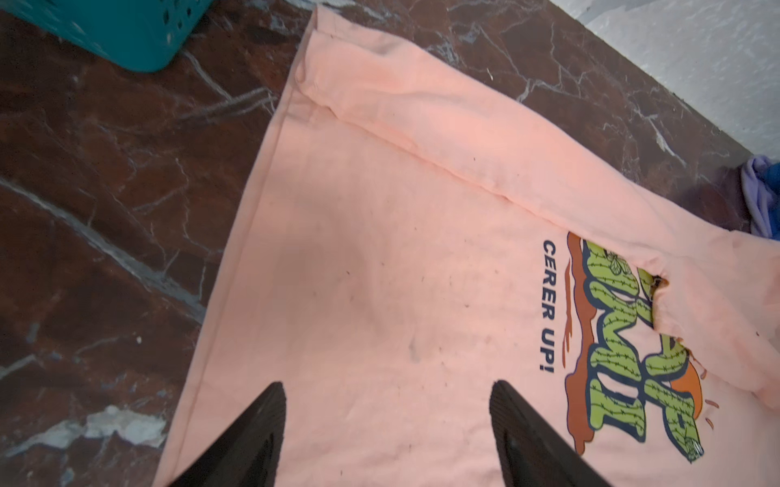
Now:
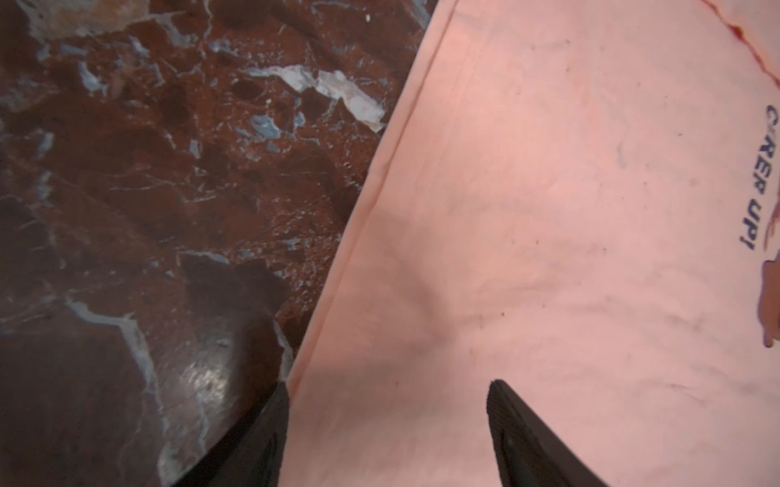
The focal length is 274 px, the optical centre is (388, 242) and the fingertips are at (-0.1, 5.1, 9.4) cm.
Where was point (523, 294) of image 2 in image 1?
out of view
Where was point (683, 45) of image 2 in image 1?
[458, 226]
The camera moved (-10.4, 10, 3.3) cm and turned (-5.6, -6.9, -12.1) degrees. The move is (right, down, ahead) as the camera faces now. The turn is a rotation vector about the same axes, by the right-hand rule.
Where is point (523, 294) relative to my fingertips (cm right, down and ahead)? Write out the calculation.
In image 1: out of view, so can't triangulate
Depth by eye ≈ 13.2 cm
Right of the camera = (x − centre x) × depth / focal length = (523 − 388) × 13.2 / 274 = 6.5 cm
Down from the camera = (y − centre y) × depth / focal length = (294 − 242) × 13.2 / 274 = 2.5 cm
Offset = (right, down, depth) − fingertips = (6.5, 2.5, 13.2) − (-0.1, 5.1, 9.4) = (6.6, -2.6, 3.8) cm
Between the fingers? no
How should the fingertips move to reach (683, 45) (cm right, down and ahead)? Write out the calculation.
In image 1: (458, 226)
Lens distortion: small
Without the rotation = (458, 226) rotated by (5.6, 6.9, 12.1) degrees = (500, 217)
Disparity in x = 500 − 683 = -183 px
Pixels from centre = 500 − 388 = 112 px
Depth = (focal length × move right − pixels from centre × move ahead) / disparity = (274 × (-10.4) − 112 × 3.3) / (-183) = (-2849.6 − 369.6) / (-183) = -3219.2 / (-183) = 17.6 cm
Right of the camera ≈ 19.0 cm
Down from the camera ≈ -11.9 cm
Offset = (right, down, depth) − fingertips = (19.0, -11.9, 17.6) − (-0.1, 5.1, 9.4) = (19.1, -17.0, 8.2) cm
Between the fingers? no
